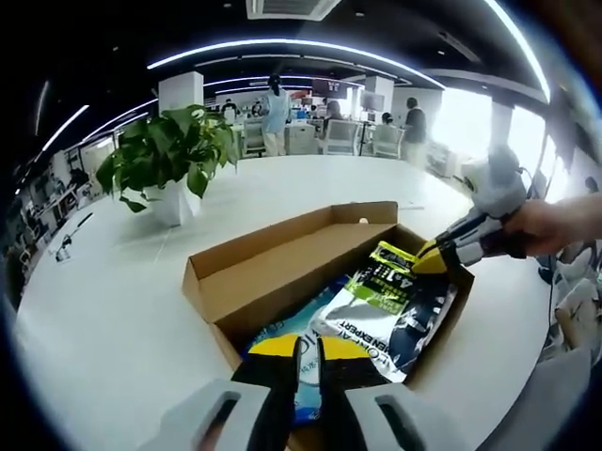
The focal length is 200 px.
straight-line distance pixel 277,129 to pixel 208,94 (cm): 432.3
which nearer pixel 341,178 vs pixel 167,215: pixel 167,215
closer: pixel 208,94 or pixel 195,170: pixel 195,170
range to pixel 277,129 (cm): 223.4
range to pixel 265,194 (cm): 55.8
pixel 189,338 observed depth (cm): 21.6
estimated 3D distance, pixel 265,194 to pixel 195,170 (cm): 26.1
